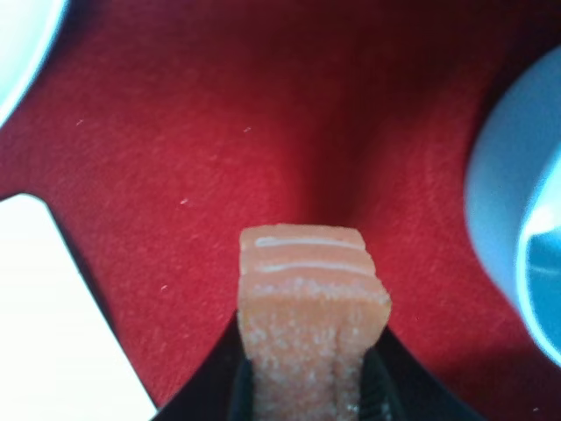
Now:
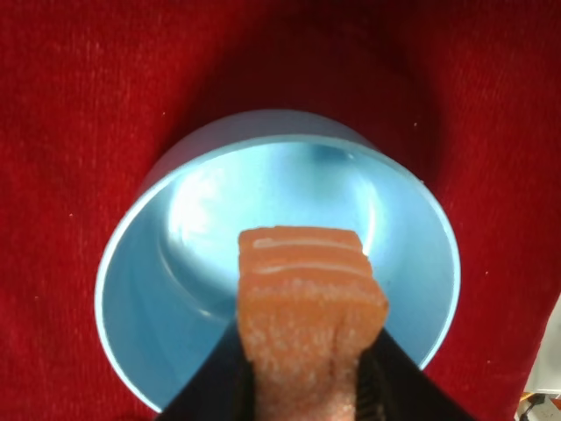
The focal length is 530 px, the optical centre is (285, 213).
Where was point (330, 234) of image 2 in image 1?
moved
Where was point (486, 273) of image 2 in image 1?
out of view
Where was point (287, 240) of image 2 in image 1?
moved
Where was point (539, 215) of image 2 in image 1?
out of view
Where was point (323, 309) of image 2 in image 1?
moved
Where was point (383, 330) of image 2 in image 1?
on the gripper
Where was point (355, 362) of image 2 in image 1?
on the gripper
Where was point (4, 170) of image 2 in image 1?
[354, 49]
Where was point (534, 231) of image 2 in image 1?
out of view
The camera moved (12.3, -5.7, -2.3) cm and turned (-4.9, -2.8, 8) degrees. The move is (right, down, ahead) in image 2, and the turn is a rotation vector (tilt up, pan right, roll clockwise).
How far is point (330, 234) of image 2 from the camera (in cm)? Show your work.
Match in image 1: it moved, so can't triangulate
Estimated depth ~ 11.3 cm
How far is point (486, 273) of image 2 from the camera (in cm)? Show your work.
Match in image 1: out of view, so can't triangulate
Estimated depth ~ 24.7 cm
